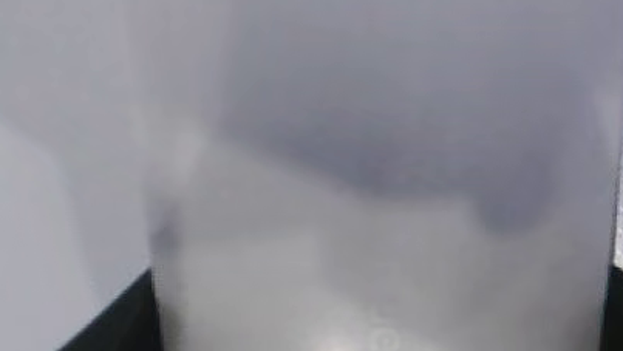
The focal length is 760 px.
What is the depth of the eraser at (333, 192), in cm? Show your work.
True span: about 6.4 cm
Endpoints: (147, 192), (614, 192)
Span in pixels = 614 - 147 = 467 px
Distance from the camera = focal length * true span / span in pixels = 760 * 6.4 / 467 = 10.4 cm
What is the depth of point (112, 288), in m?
0.175
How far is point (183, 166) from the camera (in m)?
0.103
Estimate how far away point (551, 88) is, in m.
0.099
